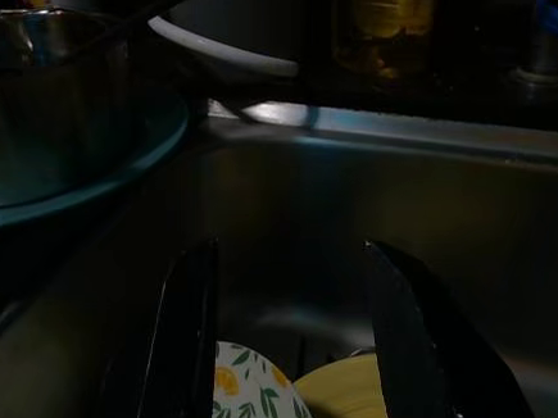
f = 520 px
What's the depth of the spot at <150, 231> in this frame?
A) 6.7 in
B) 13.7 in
B)

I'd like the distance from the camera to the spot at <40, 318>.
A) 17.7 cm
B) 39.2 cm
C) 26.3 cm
C)

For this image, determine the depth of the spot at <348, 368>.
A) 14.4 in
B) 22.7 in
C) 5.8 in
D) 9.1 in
A)

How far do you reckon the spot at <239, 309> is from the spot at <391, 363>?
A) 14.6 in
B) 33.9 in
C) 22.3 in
A)

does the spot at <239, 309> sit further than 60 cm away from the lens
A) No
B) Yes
A)

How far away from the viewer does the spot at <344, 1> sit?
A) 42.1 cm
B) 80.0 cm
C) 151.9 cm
A)

